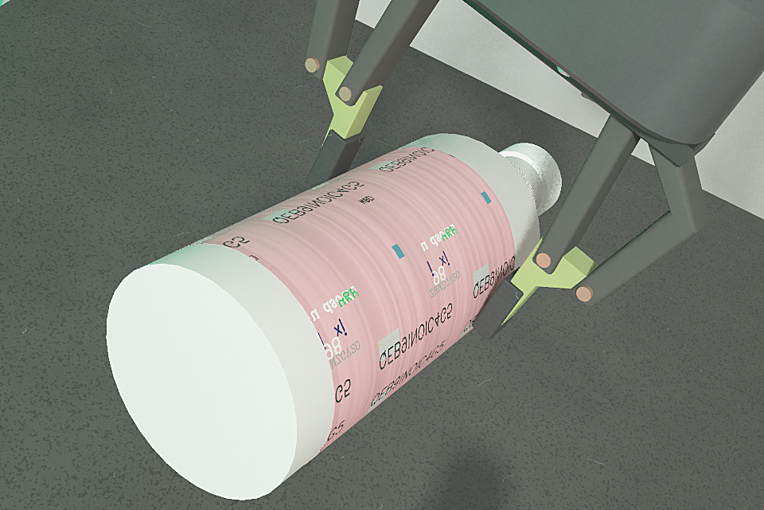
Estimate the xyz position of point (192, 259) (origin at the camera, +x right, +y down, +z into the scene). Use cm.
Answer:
(-4.7, 0.1, 23.5)

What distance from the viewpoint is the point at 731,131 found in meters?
2.241

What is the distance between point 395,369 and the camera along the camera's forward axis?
26.3 cm

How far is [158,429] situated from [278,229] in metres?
0.064

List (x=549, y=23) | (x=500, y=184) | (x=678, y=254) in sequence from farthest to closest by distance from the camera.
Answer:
1. (x=678, y=254)
2. (x=500, y=184)
3. (x=549, y=23)

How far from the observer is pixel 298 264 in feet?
0.794

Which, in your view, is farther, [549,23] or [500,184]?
[500,184]

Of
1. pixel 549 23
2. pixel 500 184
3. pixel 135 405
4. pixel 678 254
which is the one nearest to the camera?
pixel 549 23

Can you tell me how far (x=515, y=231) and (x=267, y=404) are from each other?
11.7 cm

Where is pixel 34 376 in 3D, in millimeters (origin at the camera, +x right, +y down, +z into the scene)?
(-142, 50, 390)

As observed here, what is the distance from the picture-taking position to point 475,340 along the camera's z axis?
1.626 feet

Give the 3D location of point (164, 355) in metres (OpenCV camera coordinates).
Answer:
(-0.056, 0.026, 0.247)

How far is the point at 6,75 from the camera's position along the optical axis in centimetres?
51.7

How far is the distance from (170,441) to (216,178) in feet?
0.903

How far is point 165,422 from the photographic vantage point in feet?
0.844

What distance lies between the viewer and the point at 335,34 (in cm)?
29.6

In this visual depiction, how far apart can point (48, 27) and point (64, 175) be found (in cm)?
13.0

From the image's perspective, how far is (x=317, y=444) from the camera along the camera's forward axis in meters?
0.242

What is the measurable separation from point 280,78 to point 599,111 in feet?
5.209

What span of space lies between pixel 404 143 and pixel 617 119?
0.359 m

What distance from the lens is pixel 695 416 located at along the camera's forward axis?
1.683ft

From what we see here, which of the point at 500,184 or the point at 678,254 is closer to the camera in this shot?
the point at 500,184
